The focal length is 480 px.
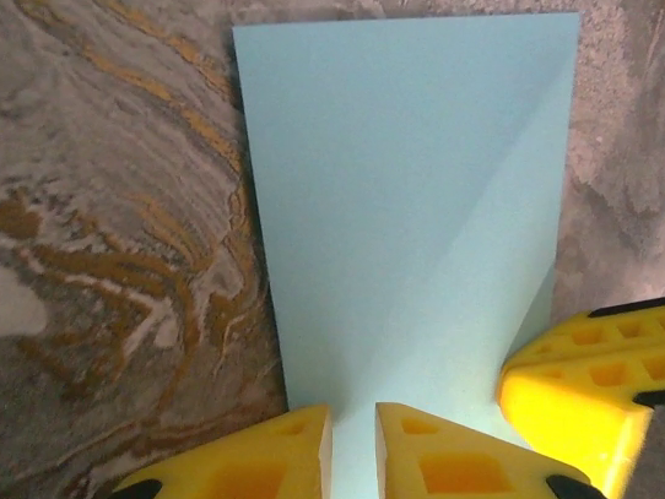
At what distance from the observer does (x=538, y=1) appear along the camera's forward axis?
109 millimetres

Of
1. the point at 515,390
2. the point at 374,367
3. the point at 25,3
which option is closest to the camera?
the point at 25,3

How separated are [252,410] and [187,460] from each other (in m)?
0.020

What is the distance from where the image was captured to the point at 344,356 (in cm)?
9.8

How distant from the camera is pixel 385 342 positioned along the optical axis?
0.105 metres

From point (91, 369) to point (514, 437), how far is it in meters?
0.138

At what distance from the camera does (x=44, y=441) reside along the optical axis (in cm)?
6.6

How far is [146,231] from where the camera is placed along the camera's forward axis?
0.222 ft

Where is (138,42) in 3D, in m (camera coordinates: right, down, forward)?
(-0.025, -0.026, 0.061)

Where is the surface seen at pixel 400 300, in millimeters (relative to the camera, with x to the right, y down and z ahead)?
(15, 11, 104)

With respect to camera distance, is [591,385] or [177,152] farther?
[591,385]

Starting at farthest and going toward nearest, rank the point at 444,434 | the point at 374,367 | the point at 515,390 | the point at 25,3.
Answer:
1. the point at 515,390
2. the point at 374,367
3. the point at 444,434
4. the point at 25,3

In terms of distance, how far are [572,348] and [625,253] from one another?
0.068 meters

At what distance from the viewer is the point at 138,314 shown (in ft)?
0.229

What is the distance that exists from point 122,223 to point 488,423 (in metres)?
0.123

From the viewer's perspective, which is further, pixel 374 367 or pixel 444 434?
pixel 374 367

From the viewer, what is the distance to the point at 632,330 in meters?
0.141

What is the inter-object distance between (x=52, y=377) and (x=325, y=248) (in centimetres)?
4.6

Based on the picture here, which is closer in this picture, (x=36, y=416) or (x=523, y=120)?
(x=36, y=416)

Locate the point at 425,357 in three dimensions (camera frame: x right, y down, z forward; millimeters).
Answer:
(22, 26, 115)

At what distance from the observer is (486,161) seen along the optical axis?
11.1 centimetres

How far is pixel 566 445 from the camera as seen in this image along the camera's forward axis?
0.124 meters
